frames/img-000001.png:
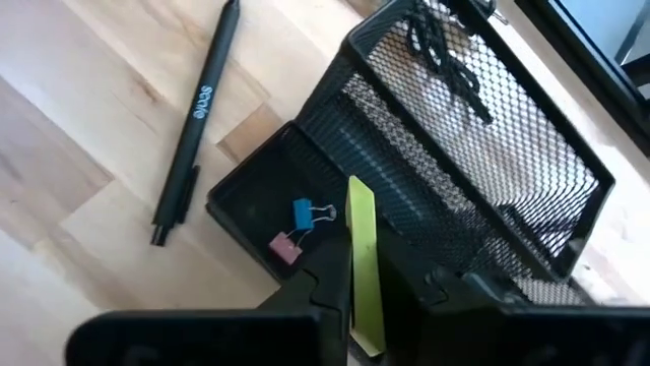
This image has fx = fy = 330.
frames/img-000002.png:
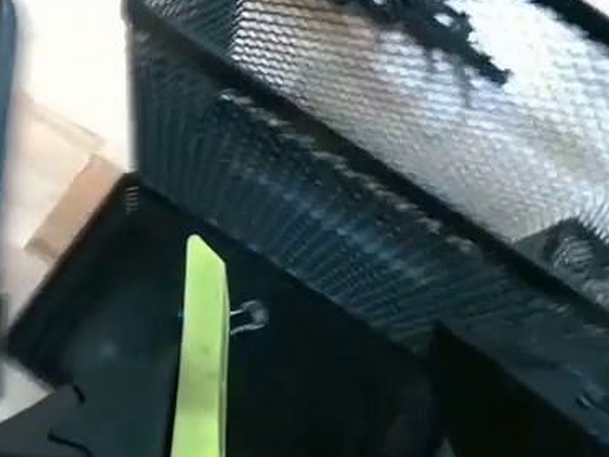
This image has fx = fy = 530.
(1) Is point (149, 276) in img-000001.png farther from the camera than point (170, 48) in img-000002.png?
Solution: yep
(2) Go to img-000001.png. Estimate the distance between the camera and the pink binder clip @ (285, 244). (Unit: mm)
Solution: about 179 mm
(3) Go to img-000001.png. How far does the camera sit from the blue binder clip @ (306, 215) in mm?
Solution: about 185 mm
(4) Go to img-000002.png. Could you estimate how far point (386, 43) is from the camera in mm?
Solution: about 202 mm
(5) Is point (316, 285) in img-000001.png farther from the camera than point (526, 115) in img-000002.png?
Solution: nope
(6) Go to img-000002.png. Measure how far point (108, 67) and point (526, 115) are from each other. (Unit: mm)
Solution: about 153 mm
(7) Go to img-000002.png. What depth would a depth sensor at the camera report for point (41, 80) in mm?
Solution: about 175 mm
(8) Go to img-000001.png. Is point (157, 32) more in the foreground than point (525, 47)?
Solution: yep
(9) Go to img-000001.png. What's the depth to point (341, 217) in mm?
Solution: about 193 mm
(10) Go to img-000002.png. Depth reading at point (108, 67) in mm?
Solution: about 184 mm
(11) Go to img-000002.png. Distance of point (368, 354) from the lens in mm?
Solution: about 175 mm
